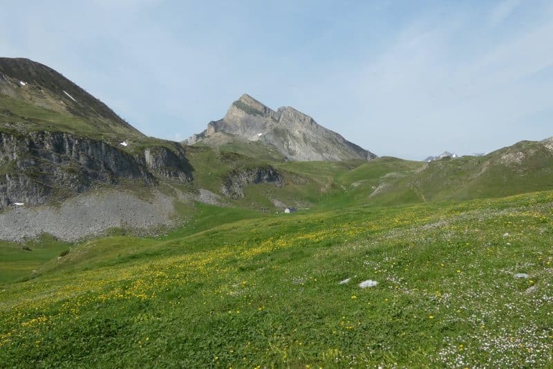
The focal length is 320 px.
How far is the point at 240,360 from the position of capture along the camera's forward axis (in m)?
12.9

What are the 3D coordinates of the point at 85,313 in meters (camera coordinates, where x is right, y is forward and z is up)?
(-10.94, 18.53, -7.36)

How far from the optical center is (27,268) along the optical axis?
67.6m

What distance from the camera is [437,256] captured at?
1948cm

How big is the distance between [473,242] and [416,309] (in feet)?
31.1

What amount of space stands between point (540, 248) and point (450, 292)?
6743 millimetres

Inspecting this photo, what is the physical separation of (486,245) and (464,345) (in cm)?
1086

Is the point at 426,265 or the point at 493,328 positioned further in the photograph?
the point at 426,265

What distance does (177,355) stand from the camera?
45.0 ft

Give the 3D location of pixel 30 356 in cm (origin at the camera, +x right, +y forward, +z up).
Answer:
(-1082, 1426, -755)

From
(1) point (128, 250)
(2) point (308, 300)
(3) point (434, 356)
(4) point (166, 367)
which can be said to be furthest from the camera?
(1) point (128, 250)

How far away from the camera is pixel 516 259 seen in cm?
1662

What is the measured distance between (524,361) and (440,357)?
2.29 metres

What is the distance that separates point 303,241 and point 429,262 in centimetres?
1579

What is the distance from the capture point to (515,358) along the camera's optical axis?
991 centimetres

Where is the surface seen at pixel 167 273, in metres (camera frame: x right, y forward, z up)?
(-9.27, 27.58, -7.60)

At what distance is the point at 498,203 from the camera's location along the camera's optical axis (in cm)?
3791

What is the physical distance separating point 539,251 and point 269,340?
14801 mm

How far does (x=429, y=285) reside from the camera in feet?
52.7

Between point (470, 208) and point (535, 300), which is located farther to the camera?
point (470, 208)

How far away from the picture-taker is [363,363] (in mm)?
11438

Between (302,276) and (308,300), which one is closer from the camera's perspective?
(308,300)

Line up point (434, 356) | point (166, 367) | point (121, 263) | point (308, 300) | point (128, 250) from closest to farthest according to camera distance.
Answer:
point (434, 356) < point (166, 367) < point (308, 300) < point (121, 263) < point (128, 250)
